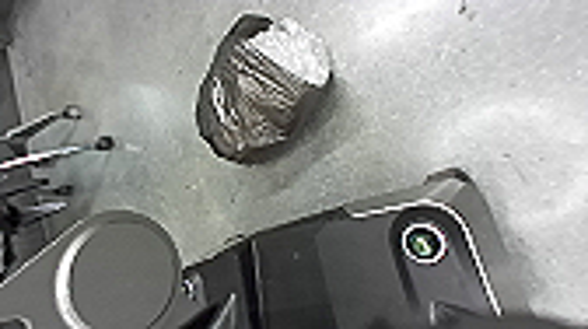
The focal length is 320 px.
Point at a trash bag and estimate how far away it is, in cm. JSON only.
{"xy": [260, 92], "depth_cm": 65.4}
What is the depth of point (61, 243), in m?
0.292
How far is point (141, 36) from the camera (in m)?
1.263
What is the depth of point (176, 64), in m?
1.142
